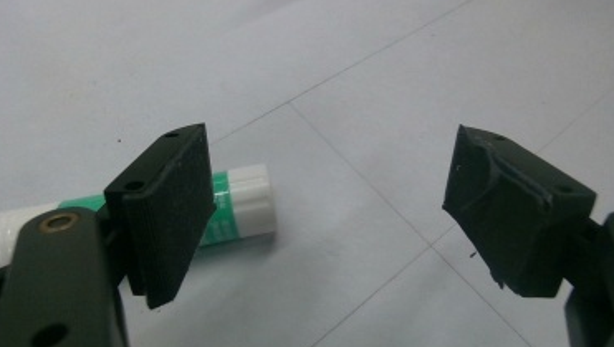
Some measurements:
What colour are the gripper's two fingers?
Black or very dark grey.
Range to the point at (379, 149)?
16.0 centimeters
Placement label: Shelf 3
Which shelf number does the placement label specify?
Shelf 3.
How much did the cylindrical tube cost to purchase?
The photo cannot show its price.
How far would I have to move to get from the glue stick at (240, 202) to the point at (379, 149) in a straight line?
7.1 centimeters
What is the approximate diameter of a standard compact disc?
About 12 centimetres.
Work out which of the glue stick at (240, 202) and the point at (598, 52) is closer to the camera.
The glue stick at (240, 202)
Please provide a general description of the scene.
Two gripper fingers extend into view above a pale, flat surface marked with thin straight lines. A cylindrical tube with a coloured label lies on its side at the left, partly hidden behind one of the fingers.
